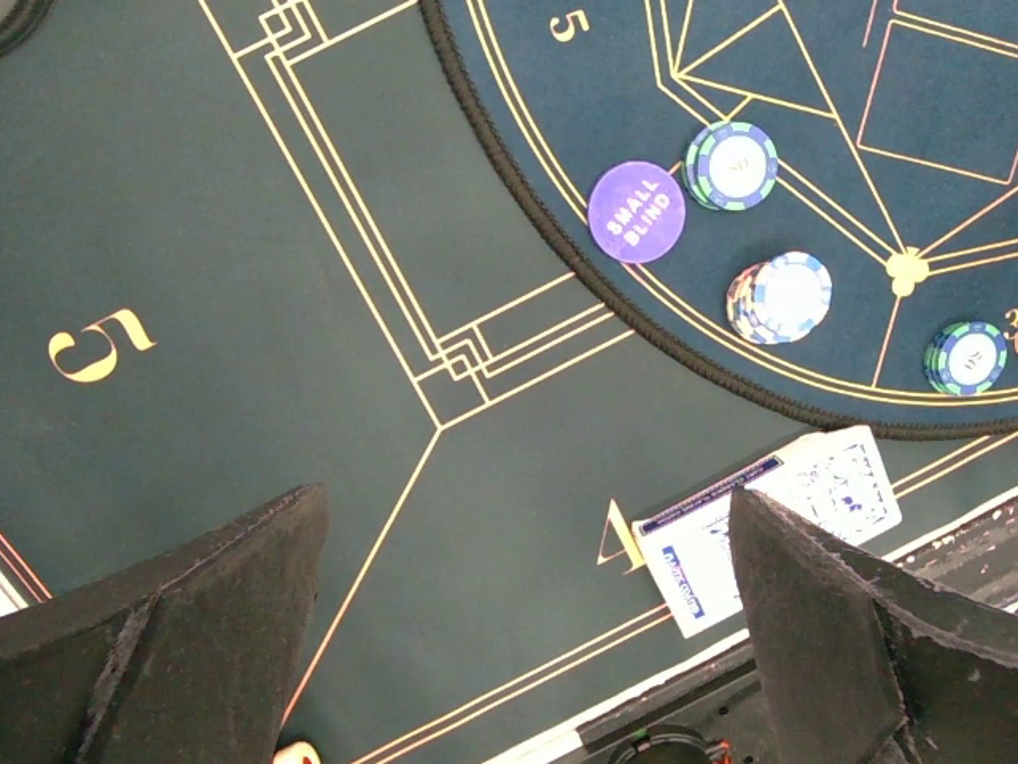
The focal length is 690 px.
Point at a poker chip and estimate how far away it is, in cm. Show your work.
Pixel: (967, 349)
Edges: (924, 358), (1006, 358)
Size in pixels = 1006 - 924 = 82 px
Real size ~ 4.4 cm
Distance = focal length * real size / size in pixels = 690 * 4.4 / 82 = 37.0 cm
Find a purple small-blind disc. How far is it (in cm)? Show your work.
Pixel: (635, 207)
Edges: (600, 247), (671, 176)
Size in pixels = sqrt((671 - 600)**2 + (247 - 176)**2) = 100 px
Real size ~ 4.7 cm
Distance = focal length * real size / size in pixels = 690 * 4.7 / 100 = 32.4 cm
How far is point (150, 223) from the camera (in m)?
0.305
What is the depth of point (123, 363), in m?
0.317
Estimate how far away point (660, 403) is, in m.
0.357
